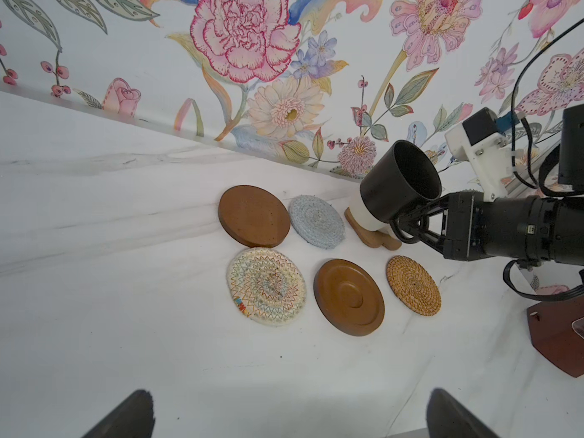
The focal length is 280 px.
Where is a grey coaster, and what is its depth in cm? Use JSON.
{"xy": [318, 223], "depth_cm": 46.4}
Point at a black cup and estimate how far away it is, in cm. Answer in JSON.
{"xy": [402, 183], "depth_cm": 34.2}
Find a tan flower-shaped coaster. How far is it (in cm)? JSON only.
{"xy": [410, 281], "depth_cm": 47.3}
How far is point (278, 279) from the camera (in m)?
0.364
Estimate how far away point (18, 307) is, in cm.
24.7
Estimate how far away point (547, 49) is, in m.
0.513
